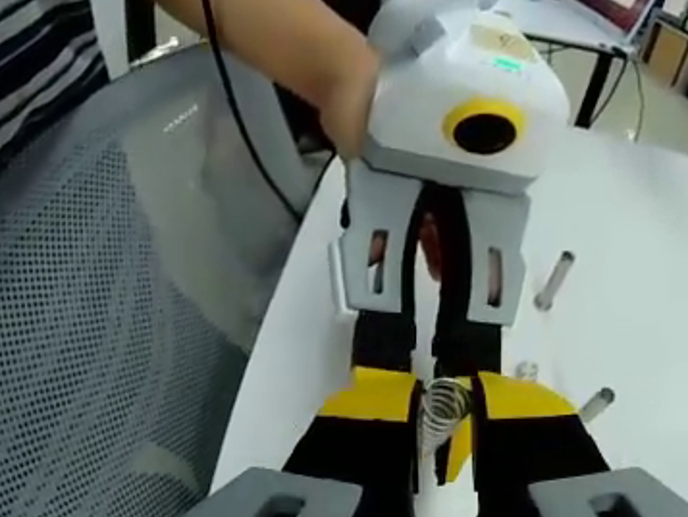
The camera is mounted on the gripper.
Q1. Find the depth of the point at 631,95. Round it.
A1. 119 inches

Q2. Estimate the distance from the camera to the point at 234,506. Round it.
A2. 2 inches

Q3. Between the point at 133,431 and the point at 569,323, how much farther out is the latter? Round it.
A3. 3 inches

Q4. Find the distance between the point at 105,20 and the camera. Round it.
A4. 63 inches

